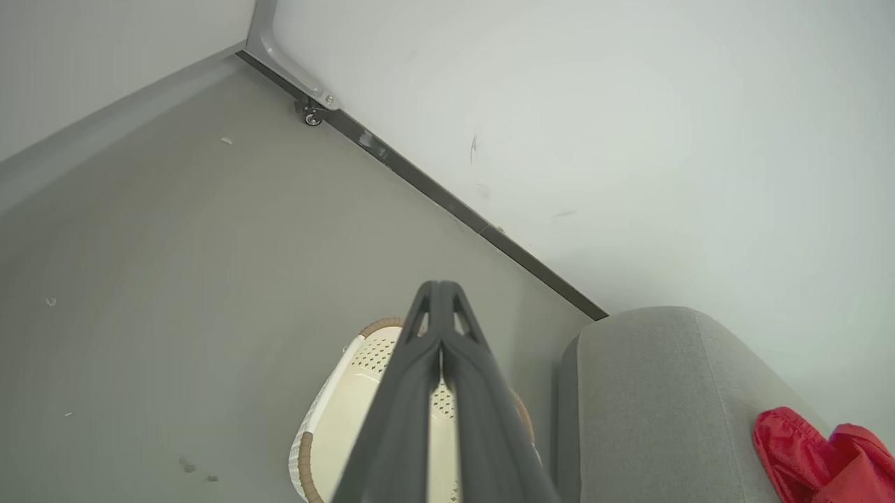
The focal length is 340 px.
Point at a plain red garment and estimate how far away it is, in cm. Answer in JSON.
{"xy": [812, 476], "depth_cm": 39.7}
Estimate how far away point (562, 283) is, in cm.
101.2
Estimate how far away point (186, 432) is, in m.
0.400
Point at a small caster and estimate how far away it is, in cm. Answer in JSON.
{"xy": [312, 110], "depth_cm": 75.6}
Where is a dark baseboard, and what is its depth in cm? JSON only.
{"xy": [340, 119], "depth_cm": 80.9}
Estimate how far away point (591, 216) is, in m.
0.836
